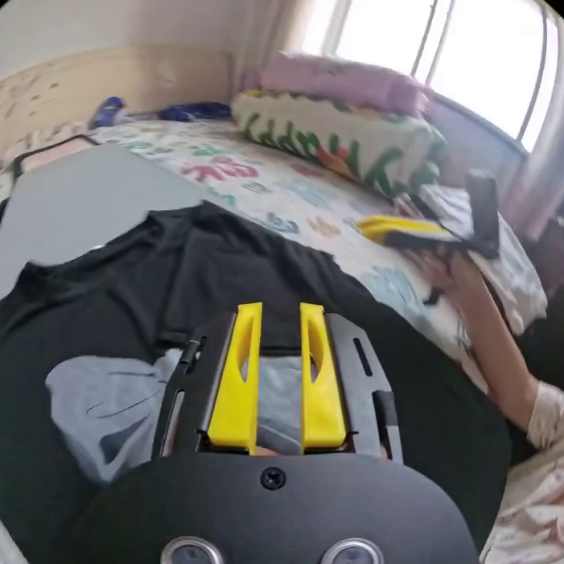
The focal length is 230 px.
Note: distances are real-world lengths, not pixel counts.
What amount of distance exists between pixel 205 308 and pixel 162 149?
906 mm

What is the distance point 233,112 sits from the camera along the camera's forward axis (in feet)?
3.83

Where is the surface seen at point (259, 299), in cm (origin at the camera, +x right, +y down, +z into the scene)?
(-3.1, 2.4, 30.6)

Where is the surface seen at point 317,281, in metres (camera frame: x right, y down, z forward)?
(0.055, -0.002, 0.351)

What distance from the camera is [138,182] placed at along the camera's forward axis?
52.2 centimetres

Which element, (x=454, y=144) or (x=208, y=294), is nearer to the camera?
(x=208, y=294)

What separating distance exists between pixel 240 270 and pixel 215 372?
0.27m

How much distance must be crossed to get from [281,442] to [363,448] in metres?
0.17

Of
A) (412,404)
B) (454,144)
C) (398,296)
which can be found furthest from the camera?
(454,144)

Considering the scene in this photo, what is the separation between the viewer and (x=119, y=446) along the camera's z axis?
14.5 cm

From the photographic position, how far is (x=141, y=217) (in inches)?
15.84

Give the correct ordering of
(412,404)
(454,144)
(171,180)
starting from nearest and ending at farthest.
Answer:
(412,404) < (171,180) < (454,144)

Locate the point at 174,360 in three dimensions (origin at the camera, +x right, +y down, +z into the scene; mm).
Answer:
(-119, 84, 223)

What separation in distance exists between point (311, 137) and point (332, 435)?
112.0cm

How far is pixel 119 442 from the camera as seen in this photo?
0.15 m

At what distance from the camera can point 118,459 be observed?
135 millimetres

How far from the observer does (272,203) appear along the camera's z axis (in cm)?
56.2

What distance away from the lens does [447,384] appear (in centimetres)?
28.0

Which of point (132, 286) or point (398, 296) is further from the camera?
point (398, 296)

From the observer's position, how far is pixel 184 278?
30.4 cm

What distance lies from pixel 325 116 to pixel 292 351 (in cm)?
103.7

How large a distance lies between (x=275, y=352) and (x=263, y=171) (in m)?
0.67

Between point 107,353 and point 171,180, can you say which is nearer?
point 107,353
